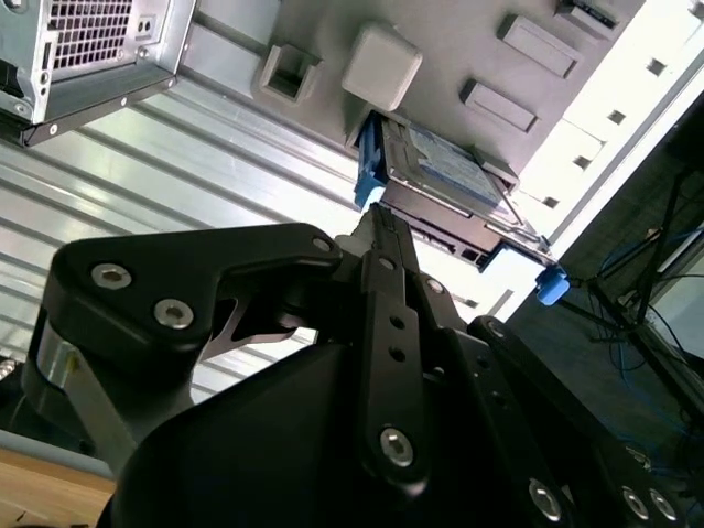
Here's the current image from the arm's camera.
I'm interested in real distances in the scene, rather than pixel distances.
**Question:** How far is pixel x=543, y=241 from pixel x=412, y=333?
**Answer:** 0.170 m.

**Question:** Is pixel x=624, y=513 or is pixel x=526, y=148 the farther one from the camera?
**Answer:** Pixel x=526, y=148.

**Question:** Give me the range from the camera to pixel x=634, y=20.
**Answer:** 0.298 m.

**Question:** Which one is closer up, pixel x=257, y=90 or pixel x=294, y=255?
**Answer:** Pixel x=294, y=255.

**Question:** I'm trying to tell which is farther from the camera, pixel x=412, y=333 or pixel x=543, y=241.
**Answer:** Pixel x=543, y=241.

